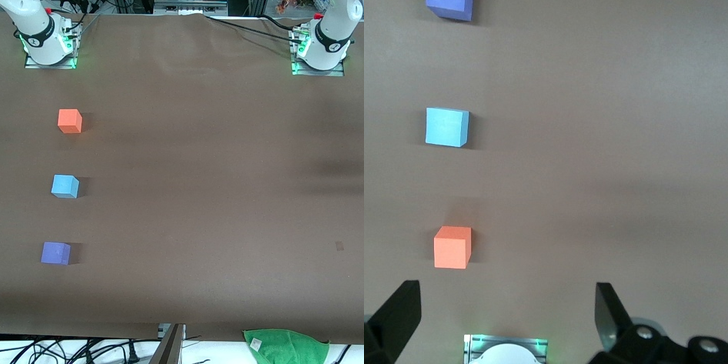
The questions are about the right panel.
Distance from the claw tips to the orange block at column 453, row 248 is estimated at 43.3 cm.
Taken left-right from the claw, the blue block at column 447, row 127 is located 12.8 cm to the left.
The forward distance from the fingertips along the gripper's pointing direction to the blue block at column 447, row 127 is 36.1 cm.
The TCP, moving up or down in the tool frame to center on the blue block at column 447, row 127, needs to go 10.8 cm up.
